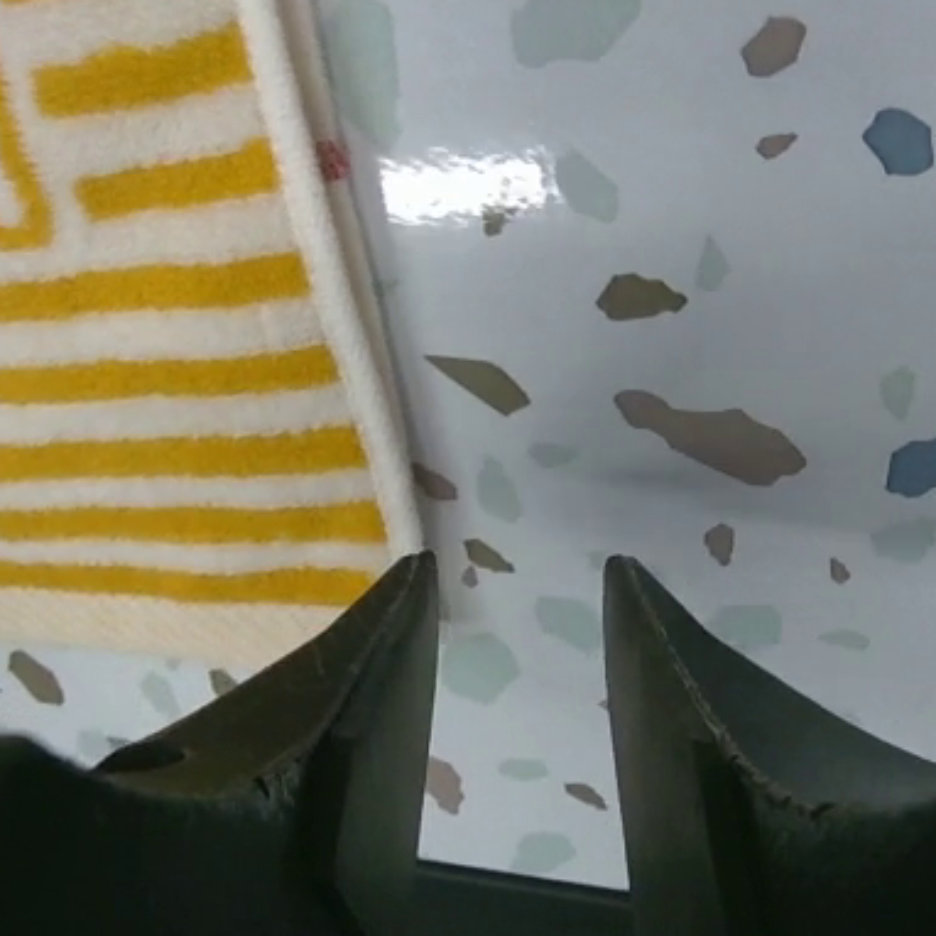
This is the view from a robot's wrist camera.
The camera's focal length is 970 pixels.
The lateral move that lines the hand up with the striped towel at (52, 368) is 9 cm to the left.
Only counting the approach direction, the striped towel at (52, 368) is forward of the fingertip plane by 5 cm.
